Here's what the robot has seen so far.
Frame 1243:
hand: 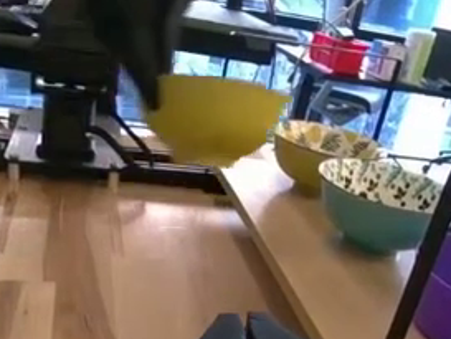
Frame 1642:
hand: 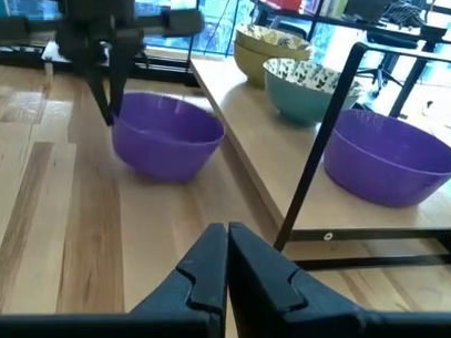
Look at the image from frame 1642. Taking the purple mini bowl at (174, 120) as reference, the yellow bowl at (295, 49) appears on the right side in the photo.
